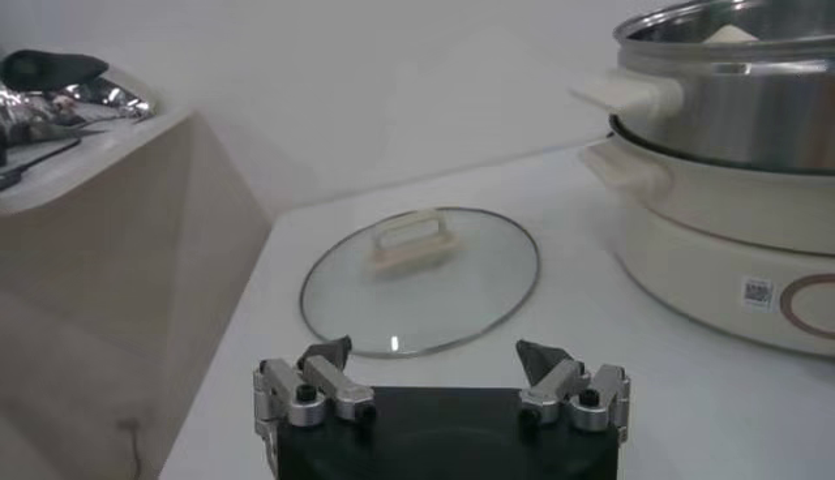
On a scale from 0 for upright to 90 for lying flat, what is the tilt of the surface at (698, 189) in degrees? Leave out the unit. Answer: 9
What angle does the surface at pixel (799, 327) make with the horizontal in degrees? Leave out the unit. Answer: 88
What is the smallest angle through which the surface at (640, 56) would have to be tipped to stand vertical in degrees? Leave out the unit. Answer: 6
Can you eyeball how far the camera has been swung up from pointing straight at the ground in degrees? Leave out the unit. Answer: 60
